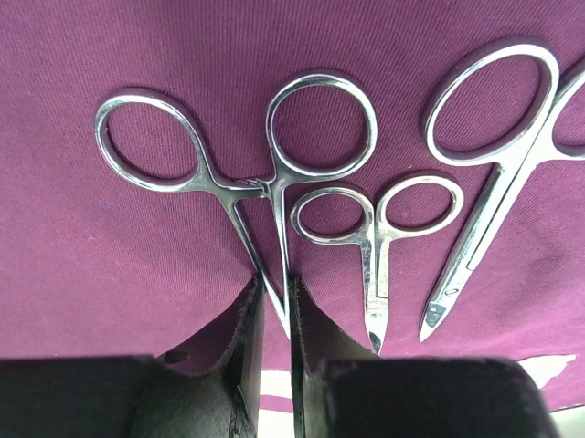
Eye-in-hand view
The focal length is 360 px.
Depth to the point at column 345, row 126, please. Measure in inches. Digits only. 3.4
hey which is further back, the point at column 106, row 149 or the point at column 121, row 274 point at column 121, row 274
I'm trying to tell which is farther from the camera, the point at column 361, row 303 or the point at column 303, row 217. point at column 361, row 303
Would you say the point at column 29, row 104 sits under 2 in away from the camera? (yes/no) No
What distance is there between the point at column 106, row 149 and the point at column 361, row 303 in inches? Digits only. 4.6
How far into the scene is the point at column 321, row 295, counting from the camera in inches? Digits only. 6.0
